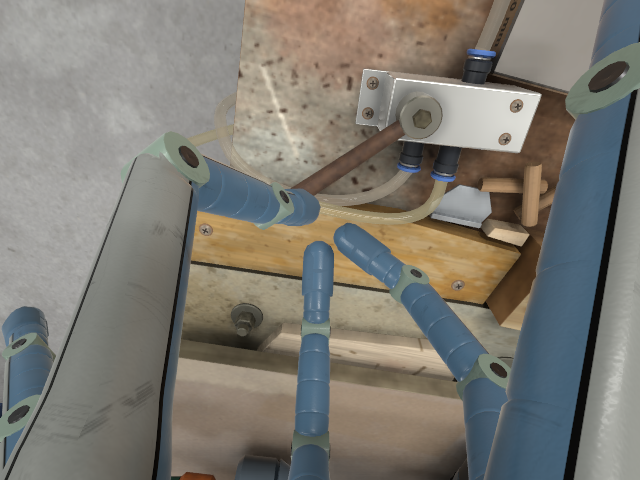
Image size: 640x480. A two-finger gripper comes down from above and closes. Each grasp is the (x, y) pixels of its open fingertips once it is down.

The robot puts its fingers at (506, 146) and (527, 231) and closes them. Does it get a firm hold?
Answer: No

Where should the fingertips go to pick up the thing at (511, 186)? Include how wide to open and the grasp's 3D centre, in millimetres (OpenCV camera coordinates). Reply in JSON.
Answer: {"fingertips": [[491, 204], [541, 188]], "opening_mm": 34, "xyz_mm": [138, -30, 257]}

